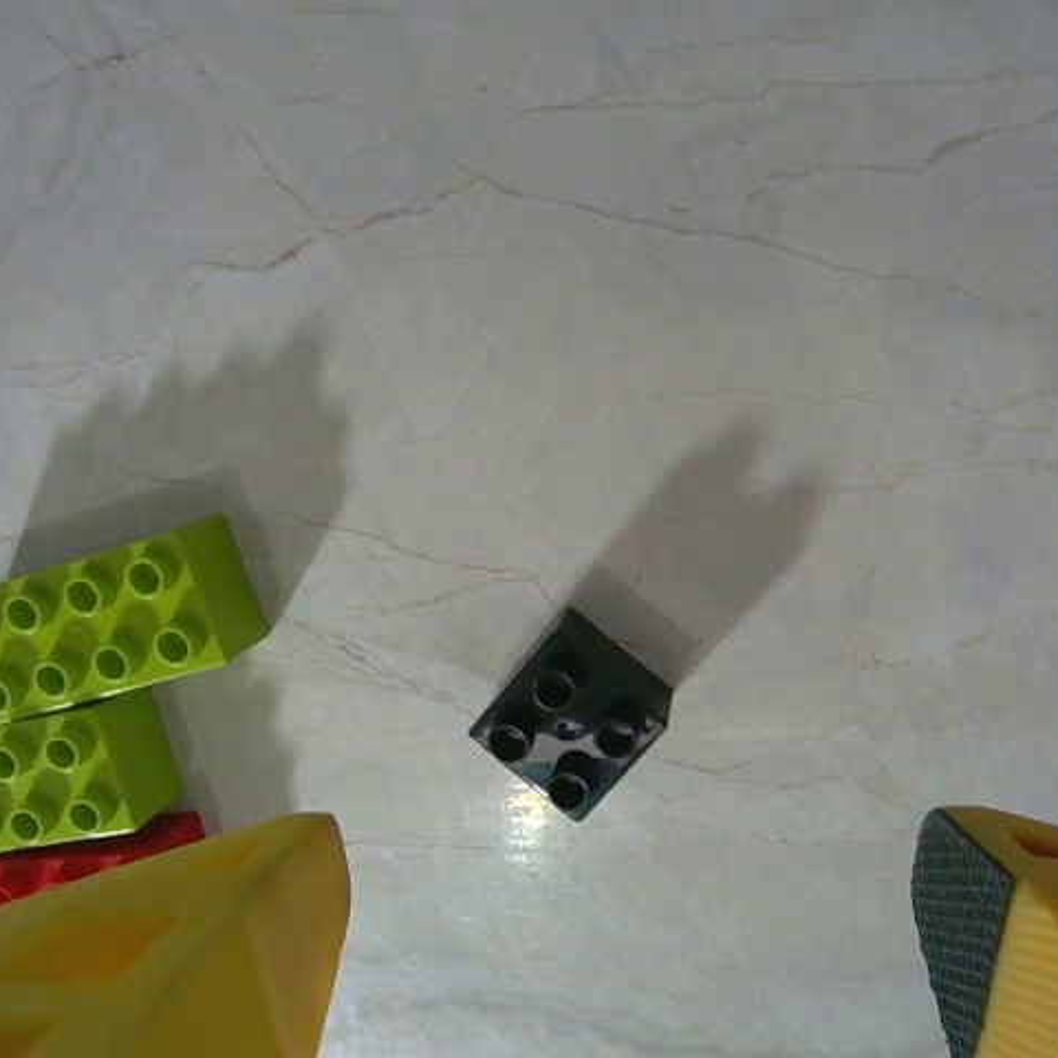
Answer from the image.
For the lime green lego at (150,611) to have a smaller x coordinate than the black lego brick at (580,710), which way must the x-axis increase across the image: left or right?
right
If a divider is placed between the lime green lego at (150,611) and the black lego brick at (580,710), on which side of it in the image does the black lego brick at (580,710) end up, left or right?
right
